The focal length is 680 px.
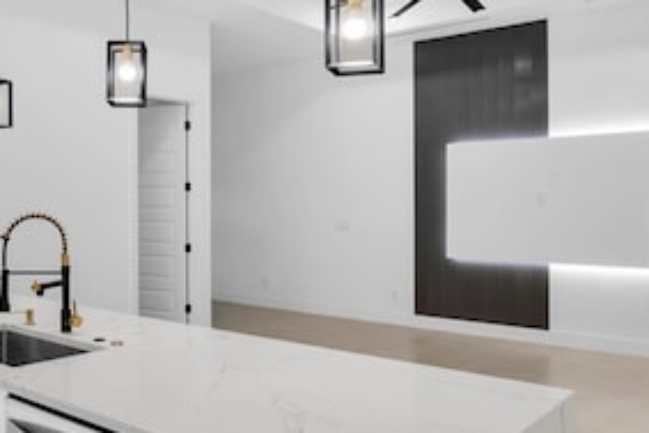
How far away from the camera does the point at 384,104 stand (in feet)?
25.3

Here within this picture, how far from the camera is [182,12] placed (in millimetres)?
6026

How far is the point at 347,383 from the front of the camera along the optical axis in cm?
196

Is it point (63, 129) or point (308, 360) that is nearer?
point (308, 360)

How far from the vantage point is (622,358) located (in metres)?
6.50

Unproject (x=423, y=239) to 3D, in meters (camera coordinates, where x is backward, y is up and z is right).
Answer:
(-7.52, -0.23, 0.95)

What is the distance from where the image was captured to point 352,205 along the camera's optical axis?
7.95 m

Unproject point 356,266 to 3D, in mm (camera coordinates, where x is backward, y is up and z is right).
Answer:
(-7935, -560, 296)

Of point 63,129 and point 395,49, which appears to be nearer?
point 63,129

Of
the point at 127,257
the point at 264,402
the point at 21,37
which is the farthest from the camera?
the point at 127,257

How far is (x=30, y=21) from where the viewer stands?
4.74 meters

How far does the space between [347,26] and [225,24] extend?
4.77 metres

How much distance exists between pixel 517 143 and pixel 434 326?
6.64 ft

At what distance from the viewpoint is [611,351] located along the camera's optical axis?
264 inches

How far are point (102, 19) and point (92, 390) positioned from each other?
4382 mm

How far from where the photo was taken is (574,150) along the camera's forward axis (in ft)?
21.9

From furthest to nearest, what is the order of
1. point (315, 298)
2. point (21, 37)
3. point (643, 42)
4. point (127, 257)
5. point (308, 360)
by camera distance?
point (315, 298) → point (643, 42) → point (127, 257) → point (21, 37) → point (308, 360)

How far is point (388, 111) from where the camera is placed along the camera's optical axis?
7.68 meters

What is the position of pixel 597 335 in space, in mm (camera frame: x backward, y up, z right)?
(-6769, -1040, 2302)

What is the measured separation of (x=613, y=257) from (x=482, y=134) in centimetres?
158

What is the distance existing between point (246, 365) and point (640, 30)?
5.67 metres

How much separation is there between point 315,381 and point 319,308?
246 inches

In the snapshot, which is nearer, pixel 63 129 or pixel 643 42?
pixel 63 129
